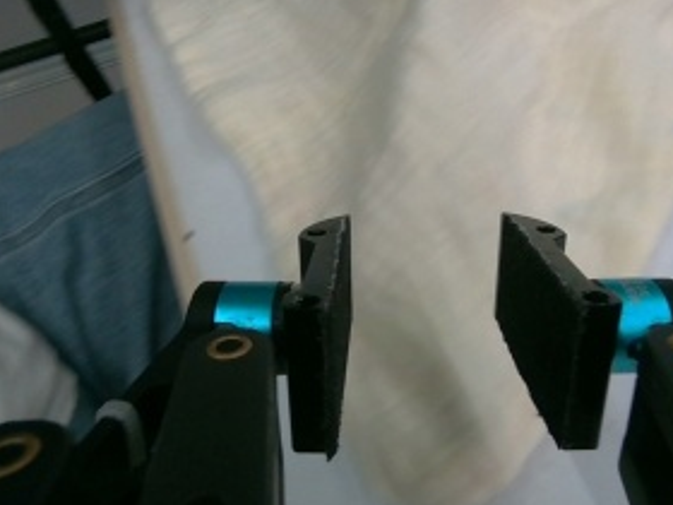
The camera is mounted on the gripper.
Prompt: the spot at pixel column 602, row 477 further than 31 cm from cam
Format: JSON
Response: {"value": false}

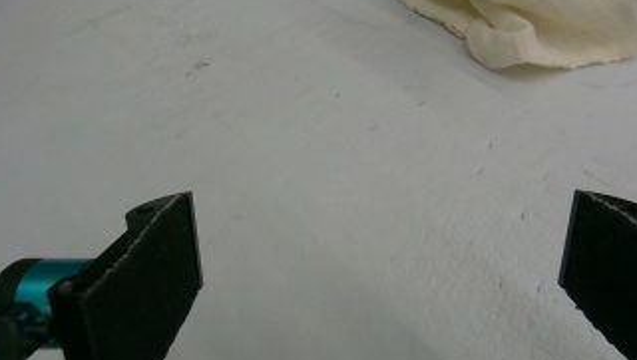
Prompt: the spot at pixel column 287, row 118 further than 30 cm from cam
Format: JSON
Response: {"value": false}

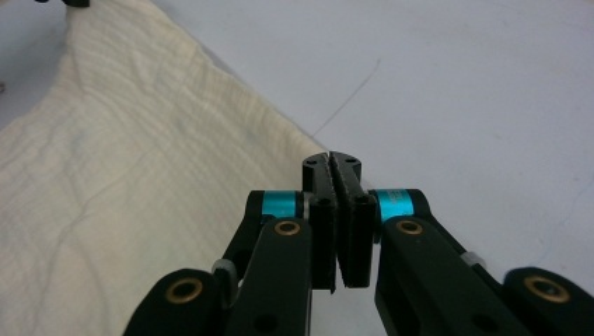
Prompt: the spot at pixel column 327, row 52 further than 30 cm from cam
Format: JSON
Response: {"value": false}

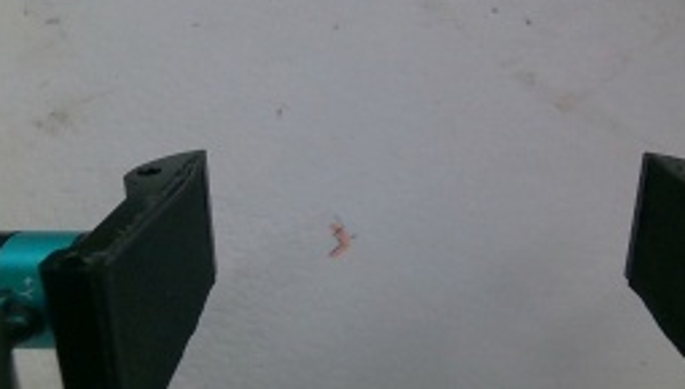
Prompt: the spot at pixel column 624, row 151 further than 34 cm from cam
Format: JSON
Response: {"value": false}

